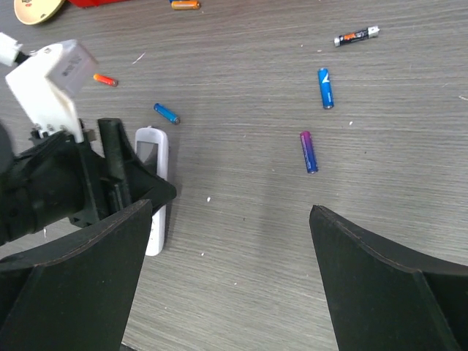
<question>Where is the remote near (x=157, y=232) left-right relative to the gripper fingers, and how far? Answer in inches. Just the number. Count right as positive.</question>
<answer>-3.3</answer>
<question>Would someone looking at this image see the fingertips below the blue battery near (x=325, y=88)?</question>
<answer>yes</answer>
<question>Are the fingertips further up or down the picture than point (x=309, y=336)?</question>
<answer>up</answer>
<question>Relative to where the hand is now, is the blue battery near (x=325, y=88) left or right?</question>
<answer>right</answer>
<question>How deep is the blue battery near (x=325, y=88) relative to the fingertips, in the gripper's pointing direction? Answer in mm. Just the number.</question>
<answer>173</answer>
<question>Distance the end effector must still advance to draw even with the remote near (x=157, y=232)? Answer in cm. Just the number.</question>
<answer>7.3</answer>
